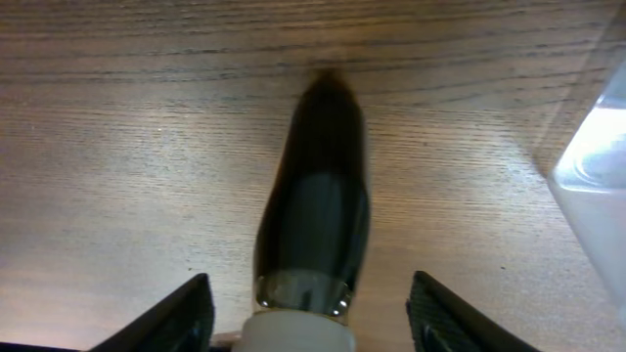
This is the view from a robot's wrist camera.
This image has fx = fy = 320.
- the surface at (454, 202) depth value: 0.169 m.
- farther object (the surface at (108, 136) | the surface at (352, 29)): The surface at (108, 136).
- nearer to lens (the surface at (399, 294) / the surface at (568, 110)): The surface at (568, 110).
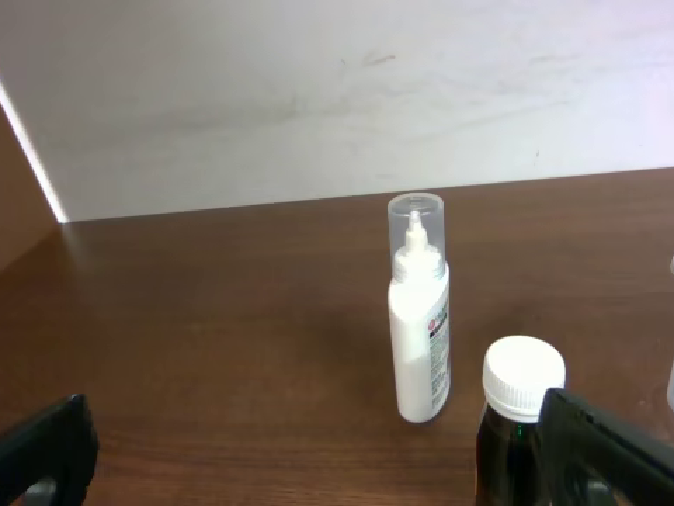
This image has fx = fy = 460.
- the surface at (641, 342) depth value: 0.331 m.
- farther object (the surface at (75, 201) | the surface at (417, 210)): The surface at (75, 201).
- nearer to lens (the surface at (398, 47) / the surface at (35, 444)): The surface at (35, 444).
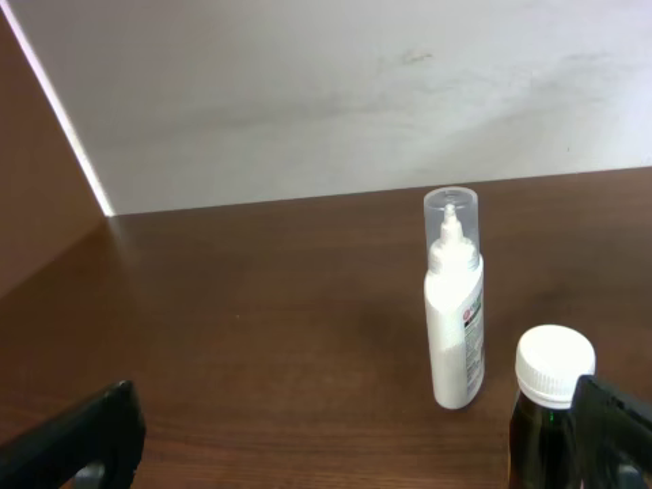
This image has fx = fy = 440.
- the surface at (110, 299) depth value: 0.525 m.
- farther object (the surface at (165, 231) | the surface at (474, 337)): The surface at (165, 231).
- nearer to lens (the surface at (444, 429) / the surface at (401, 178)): The surface at (444, 429).
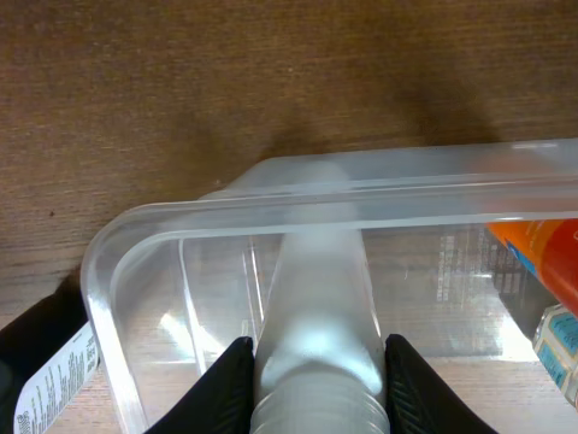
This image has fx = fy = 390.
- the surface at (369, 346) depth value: 0.084 m.
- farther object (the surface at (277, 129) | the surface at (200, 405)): The surface at (277, 129).
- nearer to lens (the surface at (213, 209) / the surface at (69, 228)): The surface at (213, 209).
